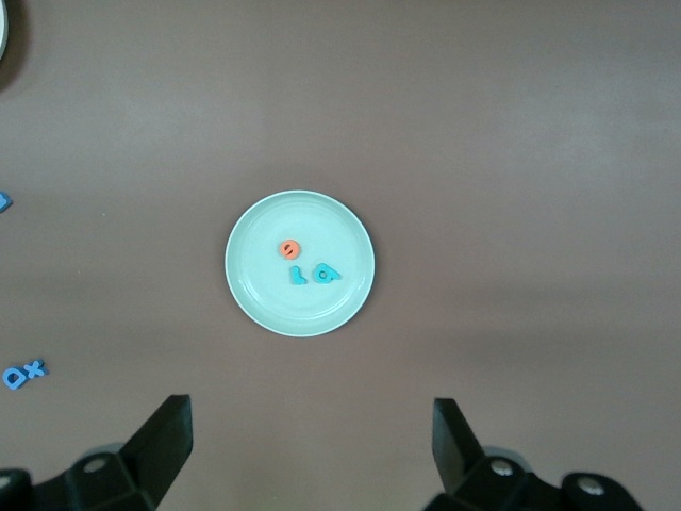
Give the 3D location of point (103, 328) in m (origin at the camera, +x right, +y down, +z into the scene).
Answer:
(-0.348, 0.104, 0.594)

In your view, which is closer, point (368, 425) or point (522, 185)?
point (522, 185)

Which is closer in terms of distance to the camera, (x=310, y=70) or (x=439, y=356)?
(x=310, y=70)

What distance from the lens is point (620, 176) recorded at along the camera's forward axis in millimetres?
541

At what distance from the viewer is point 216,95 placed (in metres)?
0.535

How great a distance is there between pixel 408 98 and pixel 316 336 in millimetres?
346

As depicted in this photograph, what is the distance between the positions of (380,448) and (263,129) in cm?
48.8

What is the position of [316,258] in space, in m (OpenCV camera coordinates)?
(-0.036, 0.001, 0.561)

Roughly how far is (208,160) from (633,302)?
0.617m

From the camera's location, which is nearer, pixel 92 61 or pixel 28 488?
pixel 28 488

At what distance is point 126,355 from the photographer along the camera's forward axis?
1.967 ft

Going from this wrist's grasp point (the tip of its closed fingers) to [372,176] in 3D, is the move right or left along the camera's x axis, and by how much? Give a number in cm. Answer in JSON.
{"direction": "right", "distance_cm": 5.0}

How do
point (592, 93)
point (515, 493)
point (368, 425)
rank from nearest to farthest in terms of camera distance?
point (515, 493)
point (592, 93)
point (368, 425)

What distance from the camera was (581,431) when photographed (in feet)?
1.970

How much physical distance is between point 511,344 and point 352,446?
10.91 inches

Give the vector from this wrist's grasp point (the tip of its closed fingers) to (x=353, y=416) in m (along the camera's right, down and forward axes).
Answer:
(0.026, 0.176, 0.442)

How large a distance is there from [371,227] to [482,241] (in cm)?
15.2

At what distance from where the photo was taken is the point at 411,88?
0.529 m

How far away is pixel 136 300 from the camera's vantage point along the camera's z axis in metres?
0.585

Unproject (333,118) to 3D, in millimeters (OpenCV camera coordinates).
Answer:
(-13, -181, 537)

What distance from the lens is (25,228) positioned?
571 mm

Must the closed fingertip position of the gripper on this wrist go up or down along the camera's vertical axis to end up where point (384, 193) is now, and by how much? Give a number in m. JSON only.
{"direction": "up", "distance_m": 0.145}

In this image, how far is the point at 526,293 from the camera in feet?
1.869

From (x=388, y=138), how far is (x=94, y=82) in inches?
15.53

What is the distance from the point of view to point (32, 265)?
58.0 cm

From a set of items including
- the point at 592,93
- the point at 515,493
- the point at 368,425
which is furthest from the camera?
the point at 368,425

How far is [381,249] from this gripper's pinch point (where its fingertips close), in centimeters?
41.1
